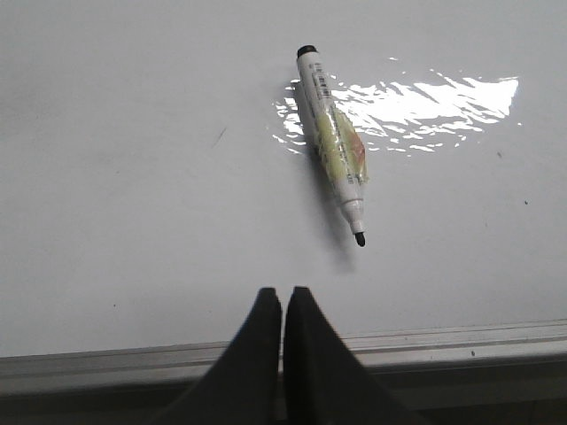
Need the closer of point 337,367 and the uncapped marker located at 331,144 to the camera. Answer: Point 337,367
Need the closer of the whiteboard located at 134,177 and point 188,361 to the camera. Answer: Point 188,361
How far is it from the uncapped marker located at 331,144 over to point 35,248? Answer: 0.181 m
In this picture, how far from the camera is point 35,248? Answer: 0.254 m
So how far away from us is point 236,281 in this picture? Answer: 0.254 m
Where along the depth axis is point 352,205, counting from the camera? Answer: 0.245 m
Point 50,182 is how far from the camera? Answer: 0.267 m
